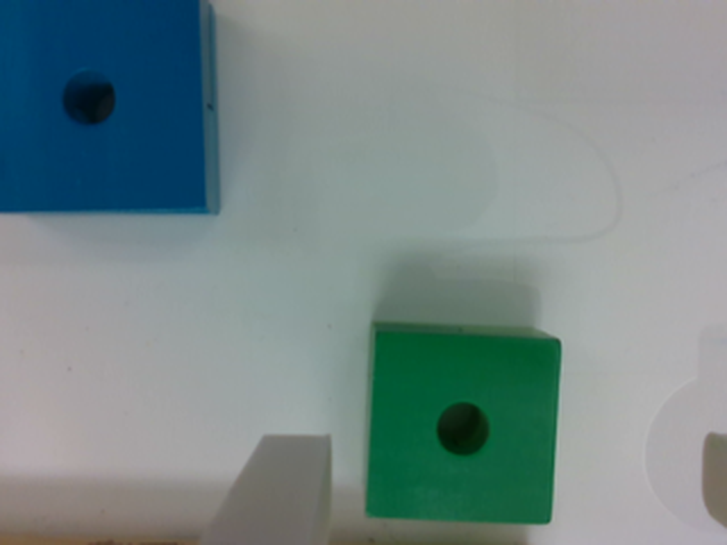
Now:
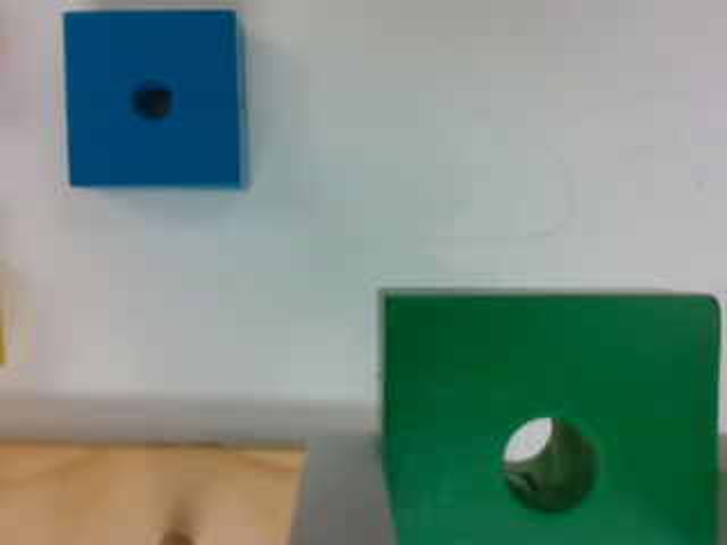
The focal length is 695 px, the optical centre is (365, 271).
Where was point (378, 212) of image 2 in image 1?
[385, 241]
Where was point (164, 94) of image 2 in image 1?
[109, 92]
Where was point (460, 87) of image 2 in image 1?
[488, 82]
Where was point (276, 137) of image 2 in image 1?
[254, 147]
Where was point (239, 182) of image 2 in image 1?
[205, 205]
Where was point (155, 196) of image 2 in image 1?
[101, 222]
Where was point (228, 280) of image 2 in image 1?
[194, 328]
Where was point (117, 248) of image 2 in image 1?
[52, 289]
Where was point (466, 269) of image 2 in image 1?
[498, 312]
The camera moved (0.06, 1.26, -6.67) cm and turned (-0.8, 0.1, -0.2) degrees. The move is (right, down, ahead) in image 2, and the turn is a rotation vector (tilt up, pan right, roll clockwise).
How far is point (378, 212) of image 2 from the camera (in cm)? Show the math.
In image 1: (385, 241)
Lens distortion: small
With the camera's turn undone = (385, 241) rotated by (0.8, -0.1, 0.2) degrees = (384, 231)
Shift in y = 231 - 212 = 19 px
Pixels from centre = 231 - 271 = -40 px
Depth = (focal length × move down - pixels from centre × move ahead) / shift = (695 × 1.26 - (-40) × (-6.67)) / 19 = (875.7 - 266.8) / 19 = 608.9 / 19 = 32.0 cm
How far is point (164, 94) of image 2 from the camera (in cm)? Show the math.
In image 1: (109, 92)
Lens distortion: small
With the camera's turn undone = (109, 92) rotated by (0.8, -0.1, 0.2) degrees = (107, 81)
Shift in x = 107 - 164 = -57 px
Pixels from centre = 107 - 365 = -258 px
Depth = (focal length × move right - pixels from centre × move ahead) / shift = (695 × 0.06 - (-258) × (-6.67)) / (-57) = (41.7 - 1720.86) / (-57) = -1679.16 / (-57) = 29.5 cm
